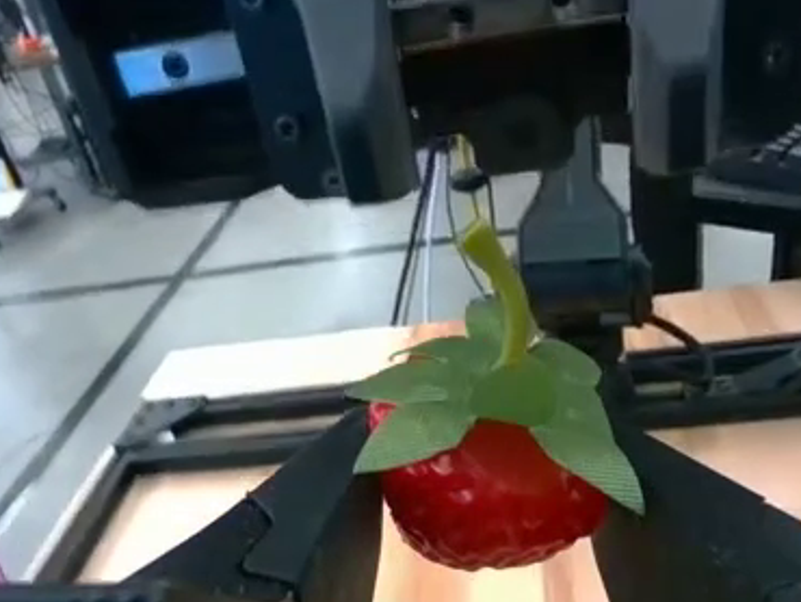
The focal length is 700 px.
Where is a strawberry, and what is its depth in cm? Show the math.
Pixel: (488, 473)
Opposite edges: (409, 545), (556, 468)
Span in pixels = √((556 − 409)² + (545 − 468)²) = 166 px
Real span ≈ 2.3 cm
Distance = focal length × real span ÷ span in pixels = 700 × 2.3 ÷ 166 = 9.7 cm
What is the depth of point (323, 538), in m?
0.067
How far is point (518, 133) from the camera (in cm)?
15.5
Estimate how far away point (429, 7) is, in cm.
13.6
